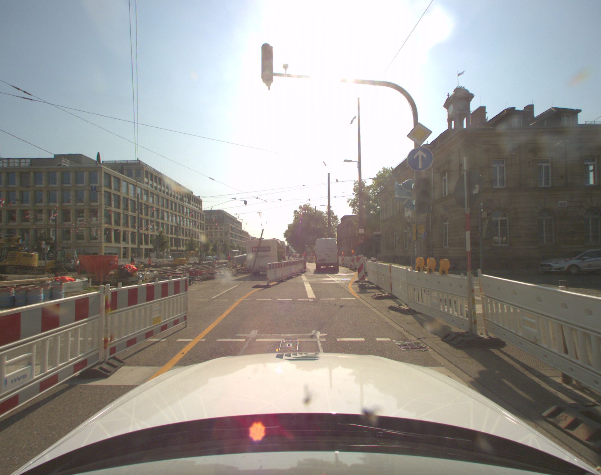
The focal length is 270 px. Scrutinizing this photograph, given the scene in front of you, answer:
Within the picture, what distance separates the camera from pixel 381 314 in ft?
20.9

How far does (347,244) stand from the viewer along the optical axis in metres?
68.3

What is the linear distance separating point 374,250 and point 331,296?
6283 centimetres

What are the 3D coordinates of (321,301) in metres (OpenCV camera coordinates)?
(0.66, 1.97, 8.26)

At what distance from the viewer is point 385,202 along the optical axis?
3895cm

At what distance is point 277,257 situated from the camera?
1752cm

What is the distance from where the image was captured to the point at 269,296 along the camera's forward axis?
9089 millimetres

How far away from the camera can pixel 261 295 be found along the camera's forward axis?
31.5 feet

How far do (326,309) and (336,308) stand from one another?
35 centimetres

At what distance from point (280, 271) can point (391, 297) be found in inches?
260

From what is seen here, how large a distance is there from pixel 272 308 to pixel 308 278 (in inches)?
328

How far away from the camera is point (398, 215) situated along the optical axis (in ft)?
106

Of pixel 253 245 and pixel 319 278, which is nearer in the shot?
pixel 319 278

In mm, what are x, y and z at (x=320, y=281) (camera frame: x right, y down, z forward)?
(1032, 2251, 13673)

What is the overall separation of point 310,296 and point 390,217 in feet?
93.3

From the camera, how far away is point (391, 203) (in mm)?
35175

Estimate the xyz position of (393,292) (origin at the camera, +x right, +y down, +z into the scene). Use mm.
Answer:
(2923, 1710, 8359)

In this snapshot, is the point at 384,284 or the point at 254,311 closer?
the point at 254,311

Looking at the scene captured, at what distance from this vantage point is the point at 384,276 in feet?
31.3

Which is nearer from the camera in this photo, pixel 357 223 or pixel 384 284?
pixel 384 284

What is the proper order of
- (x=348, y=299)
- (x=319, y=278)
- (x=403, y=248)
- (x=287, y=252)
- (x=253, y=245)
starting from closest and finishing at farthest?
(x=348, y=299), (x=319, y=278), (x=253, y=245), (x=287, y=252), (x=403, y=248)

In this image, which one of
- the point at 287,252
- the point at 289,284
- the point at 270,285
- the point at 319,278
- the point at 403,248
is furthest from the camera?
the point at 403,248

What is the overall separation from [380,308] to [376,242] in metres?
63.7
